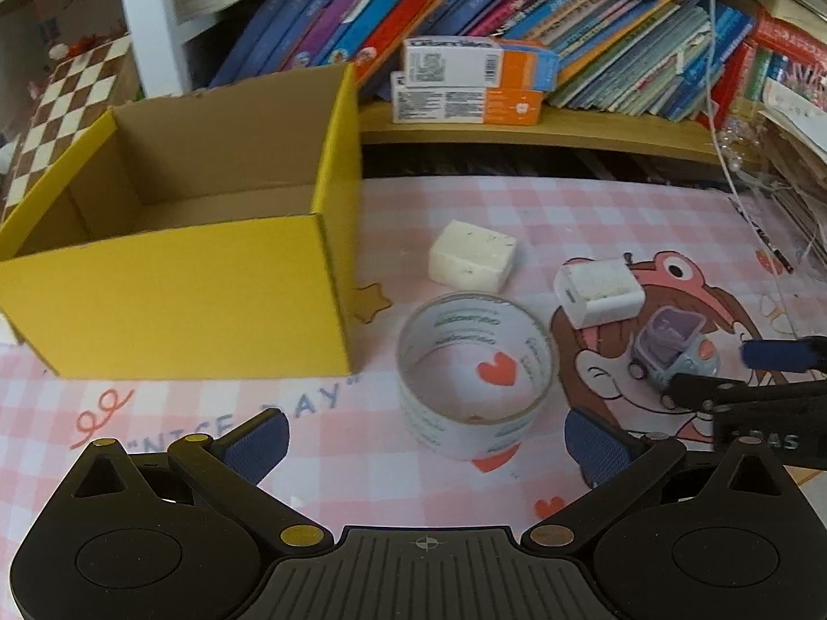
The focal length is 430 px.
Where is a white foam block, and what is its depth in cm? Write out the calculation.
Location: (472, 255)
Endpoints: (431, 246), (510, 271)
Size in pixels = √((510 − 431)² + (271 − 246)²) = 83 px
Physical size ≈ 5.5 cm
Distance = focal length × physical size / size in pixels = 430 × 5.5 / 83 = 28.5 cm
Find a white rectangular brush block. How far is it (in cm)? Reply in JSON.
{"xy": [598, 285], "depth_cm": 26.6}
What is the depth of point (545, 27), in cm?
35.9
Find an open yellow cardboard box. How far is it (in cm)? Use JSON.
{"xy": [211, 302], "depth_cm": 18.8}
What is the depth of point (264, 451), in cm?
11.8
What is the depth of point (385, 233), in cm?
33.5
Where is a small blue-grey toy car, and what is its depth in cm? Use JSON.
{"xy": [674, 351], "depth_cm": 22.4}
